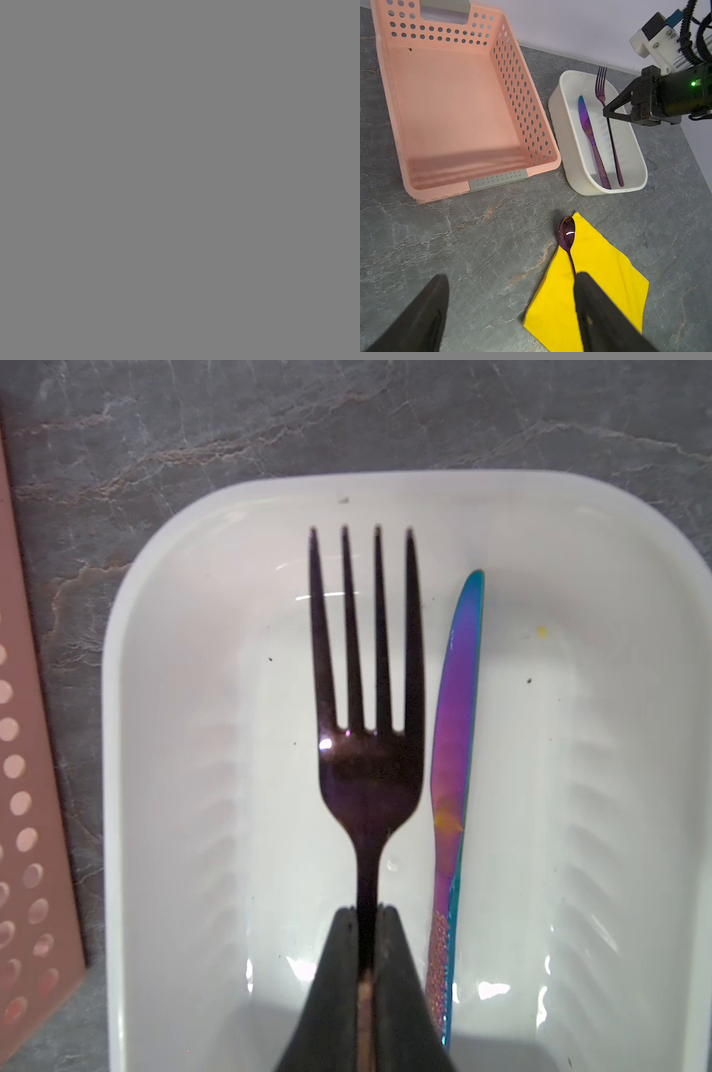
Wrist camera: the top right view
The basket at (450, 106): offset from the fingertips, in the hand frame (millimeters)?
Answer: 96 to the left, 31 up and 298 forward
